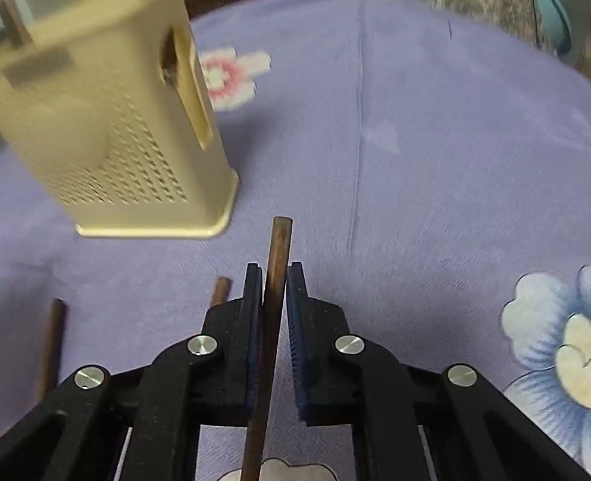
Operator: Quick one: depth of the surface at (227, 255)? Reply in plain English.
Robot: It's about 22.8 cm away.
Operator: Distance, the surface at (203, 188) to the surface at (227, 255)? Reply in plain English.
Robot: Best guess: 4.5 cm.
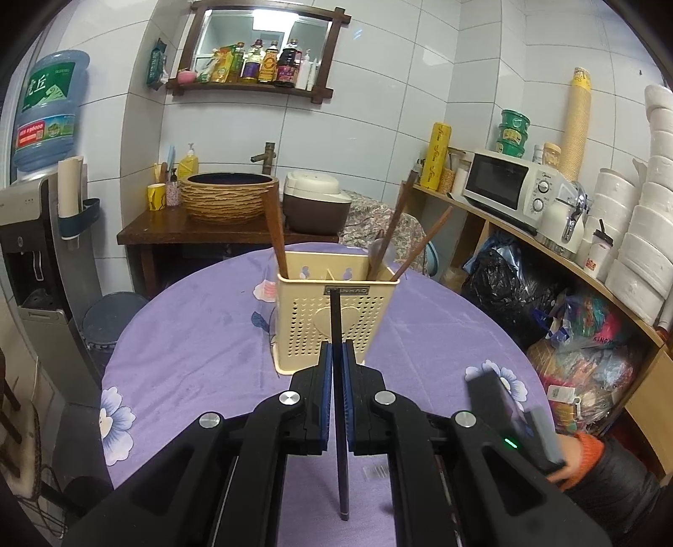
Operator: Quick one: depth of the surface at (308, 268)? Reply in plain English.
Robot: It's about 33.4 cm away.
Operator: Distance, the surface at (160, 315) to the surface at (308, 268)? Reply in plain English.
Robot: Best guess: 28.1 cm.
